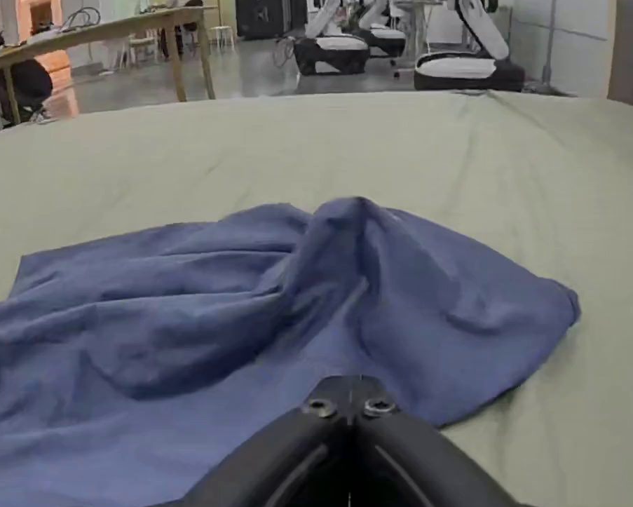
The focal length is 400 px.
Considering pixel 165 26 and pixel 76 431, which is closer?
pixel 76 431

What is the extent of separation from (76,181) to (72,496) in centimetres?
55.1

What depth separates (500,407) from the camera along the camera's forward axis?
0.714 ft

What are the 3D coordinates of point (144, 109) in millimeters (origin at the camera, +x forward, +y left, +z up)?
(1001, 487, 387)

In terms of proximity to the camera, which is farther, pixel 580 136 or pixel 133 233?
pixel 580 136

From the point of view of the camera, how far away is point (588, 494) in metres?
0.159

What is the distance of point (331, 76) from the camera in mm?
3506

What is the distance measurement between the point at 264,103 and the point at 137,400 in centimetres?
83.1

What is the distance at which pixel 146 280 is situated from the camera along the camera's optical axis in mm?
267

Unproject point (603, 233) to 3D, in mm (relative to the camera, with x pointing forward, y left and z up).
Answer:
(356, -310, 15)

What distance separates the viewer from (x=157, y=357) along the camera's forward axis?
235 millimetres

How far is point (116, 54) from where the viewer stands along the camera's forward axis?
5.702 m

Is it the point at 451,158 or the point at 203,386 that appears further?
the point at 451,158

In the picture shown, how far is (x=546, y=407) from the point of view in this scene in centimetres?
21.1

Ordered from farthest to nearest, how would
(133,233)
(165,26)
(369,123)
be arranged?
(165,26) → (369,123) → (133,233)

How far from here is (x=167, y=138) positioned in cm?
74.0

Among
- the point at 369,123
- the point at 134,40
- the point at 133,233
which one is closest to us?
the point at 133,233

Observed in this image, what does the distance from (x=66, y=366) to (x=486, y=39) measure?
103.12 inches

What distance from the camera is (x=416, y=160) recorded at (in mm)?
546

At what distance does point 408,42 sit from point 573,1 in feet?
7.951

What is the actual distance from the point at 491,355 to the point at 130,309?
231 mm

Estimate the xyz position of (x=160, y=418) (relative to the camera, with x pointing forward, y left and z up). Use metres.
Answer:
(0.226, 0.098, -0.104)

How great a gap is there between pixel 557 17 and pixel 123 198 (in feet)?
11.048
